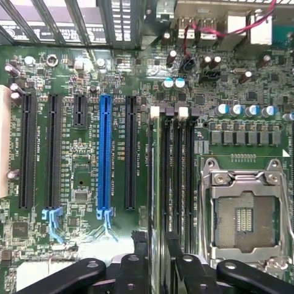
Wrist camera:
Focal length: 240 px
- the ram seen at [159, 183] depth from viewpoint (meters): 0.20
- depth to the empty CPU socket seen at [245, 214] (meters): 0.20
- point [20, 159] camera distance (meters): 0.19
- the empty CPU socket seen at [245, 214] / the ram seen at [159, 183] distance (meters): 0.08
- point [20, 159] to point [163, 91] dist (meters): 0.13
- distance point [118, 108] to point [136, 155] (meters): 0.04
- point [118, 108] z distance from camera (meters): 0.20
